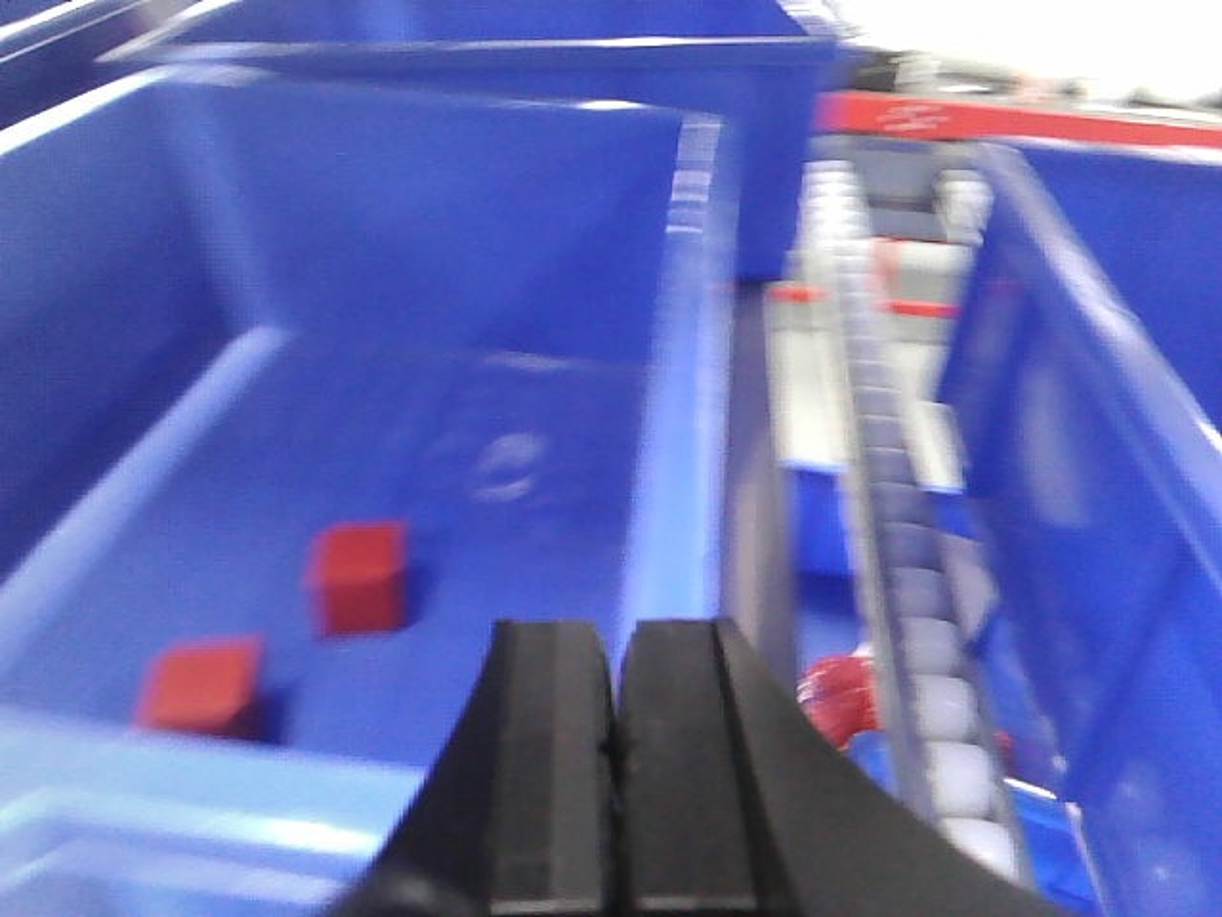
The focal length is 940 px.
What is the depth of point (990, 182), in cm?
51.0
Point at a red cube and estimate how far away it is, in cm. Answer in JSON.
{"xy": [358, 564], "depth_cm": 41.4}
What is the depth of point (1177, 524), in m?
0.285
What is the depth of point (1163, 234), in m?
0.543
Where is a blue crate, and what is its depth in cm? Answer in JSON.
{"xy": [1058, 310], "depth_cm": 38.5}
